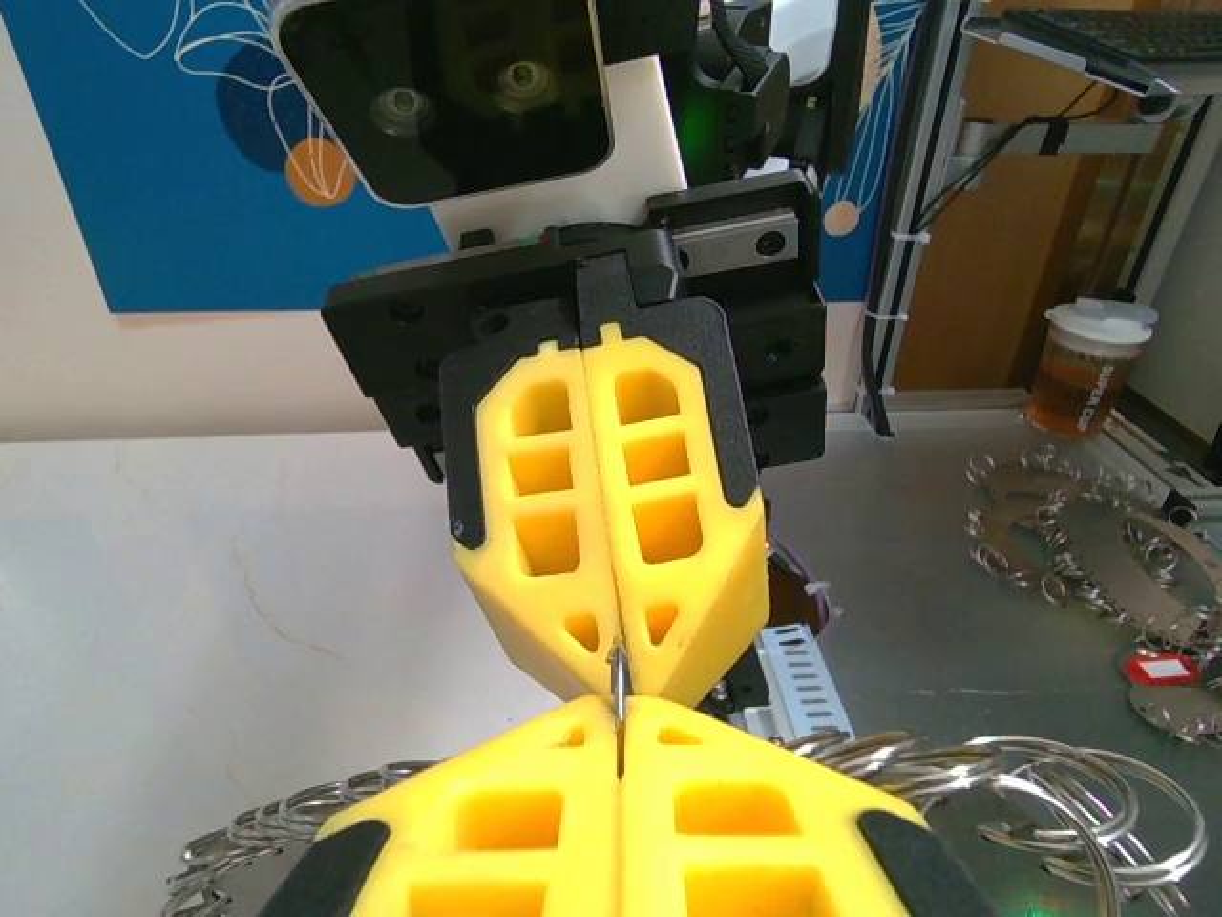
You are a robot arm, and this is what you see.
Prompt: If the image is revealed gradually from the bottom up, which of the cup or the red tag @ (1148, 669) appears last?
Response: the cup

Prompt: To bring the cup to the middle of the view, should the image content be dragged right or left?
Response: left

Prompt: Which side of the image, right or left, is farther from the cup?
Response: left

